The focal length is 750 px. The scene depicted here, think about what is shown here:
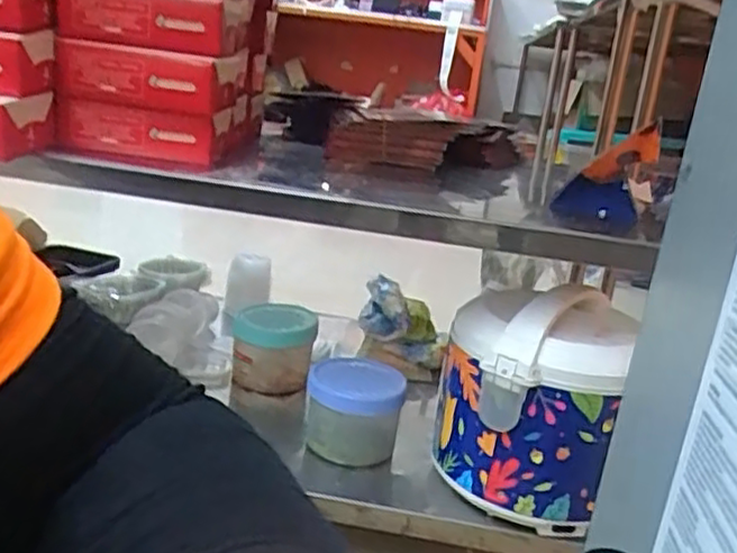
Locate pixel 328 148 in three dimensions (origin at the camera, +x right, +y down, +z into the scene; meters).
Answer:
(-0.053, -0.169, 0.986)

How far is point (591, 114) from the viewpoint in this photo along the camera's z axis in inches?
91.25

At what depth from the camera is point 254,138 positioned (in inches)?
40.97

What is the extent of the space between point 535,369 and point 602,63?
201.4cm

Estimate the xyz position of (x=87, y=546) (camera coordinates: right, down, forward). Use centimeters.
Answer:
(-7.6, 7.3, 20.3)

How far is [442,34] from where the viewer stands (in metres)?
2.49

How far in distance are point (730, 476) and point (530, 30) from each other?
2.42 meters

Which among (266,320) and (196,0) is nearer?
(196,0)

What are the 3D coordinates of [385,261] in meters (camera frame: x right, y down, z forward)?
(0.041, -0.036, 1.759)

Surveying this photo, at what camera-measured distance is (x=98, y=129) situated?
2.616ft

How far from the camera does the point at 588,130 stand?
2.39 meters

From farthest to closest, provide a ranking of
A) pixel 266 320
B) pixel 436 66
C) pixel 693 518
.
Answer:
pixel 436 66, pixel 266 320, pixel 693 518

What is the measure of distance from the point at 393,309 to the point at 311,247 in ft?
2.22

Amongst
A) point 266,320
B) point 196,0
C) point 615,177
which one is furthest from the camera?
point 266,320

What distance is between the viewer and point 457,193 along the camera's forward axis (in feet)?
3.47

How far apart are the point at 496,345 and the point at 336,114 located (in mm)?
428

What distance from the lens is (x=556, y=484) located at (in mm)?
824

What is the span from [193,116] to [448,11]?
1748 millimetres

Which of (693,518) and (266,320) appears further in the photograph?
(266,320)

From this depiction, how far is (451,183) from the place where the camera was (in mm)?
1048

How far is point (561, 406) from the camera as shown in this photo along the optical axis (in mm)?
794

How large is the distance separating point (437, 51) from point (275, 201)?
200.9 centimetres

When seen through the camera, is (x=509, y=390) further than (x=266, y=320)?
No
